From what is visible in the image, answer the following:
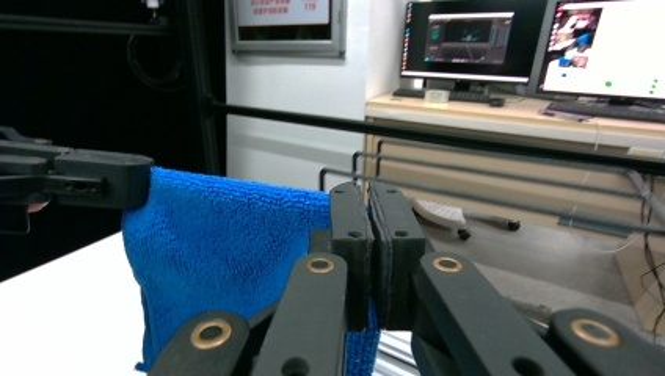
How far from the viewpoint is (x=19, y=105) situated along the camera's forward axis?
116.5cm

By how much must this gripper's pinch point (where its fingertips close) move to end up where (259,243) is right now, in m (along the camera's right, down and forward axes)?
(-0.038, 0.016, 0.028)

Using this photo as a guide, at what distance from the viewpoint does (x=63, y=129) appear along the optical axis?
1290 mm

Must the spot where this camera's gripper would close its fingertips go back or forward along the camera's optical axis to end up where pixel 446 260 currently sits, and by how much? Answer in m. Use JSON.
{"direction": "back", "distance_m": 0.041}

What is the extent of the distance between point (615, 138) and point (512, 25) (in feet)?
2.27

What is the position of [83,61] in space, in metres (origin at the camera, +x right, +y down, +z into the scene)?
(-0.942, -0.479, 1.284)

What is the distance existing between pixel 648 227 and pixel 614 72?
0.61 m

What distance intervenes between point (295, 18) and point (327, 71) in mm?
270

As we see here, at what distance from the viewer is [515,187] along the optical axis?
1330 mm

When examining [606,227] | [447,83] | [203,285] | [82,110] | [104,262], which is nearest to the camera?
[203,285]

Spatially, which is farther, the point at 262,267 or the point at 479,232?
the point at 479,232

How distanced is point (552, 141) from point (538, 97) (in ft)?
1.57

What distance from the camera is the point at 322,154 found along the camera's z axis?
66.81 inches

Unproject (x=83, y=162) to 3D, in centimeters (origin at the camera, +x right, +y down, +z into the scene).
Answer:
(-11.8, -1.2, 16.1)

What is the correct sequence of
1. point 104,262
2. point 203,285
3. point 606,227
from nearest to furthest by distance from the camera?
1. point 203,285
2. point 104,262
3. point 606,227

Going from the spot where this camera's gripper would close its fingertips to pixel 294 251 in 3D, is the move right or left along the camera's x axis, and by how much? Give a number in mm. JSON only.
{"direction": "left", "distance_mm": 23}

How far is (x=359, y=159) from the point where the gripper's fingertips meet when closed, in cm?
149.9

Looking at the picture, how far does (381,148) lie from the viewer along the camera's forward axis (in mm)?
1506

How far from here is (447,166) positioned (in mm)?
1425

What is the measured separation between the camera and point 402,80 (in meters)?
1.84

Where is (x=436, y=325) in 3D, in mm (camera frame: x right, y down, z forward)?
(19, 25, 63)

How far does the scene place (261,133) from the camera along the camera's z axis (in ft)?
6.06

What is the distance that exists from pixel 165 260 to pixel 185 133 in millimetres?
1720

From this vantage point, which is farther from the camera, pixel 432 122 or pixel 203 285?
pixel 432 122

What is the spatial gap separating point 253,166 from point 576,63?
5.273 feet

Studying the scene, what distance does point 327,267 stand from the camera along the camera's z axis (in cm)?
7.2

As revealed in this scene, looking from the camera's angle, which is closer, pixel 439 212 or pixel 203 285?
pixel 203 285
